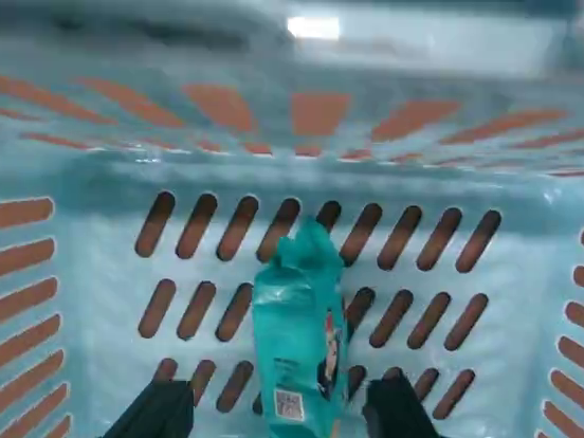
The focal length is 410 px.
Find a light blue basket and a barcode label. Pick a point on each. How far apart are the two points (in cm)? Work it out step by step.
Light blue basket: at (61, 288), depth ~ 20.6 cm
Barcode label: at (287, 401), depth ~ 19.3 cm
Offset across the image ~ 12.7 cm
Depth offset = 20.6 - 19.3 = 1.3 cm
Total distance = sqrt(offset across the image**2 + depth offset**2) = sqrt(12.7**2 + 1.3**2) = 12.8 cm
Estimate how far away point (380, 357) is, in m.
0.239
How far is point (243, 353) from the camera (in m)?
0.237
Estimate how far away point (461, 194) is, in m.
0.217
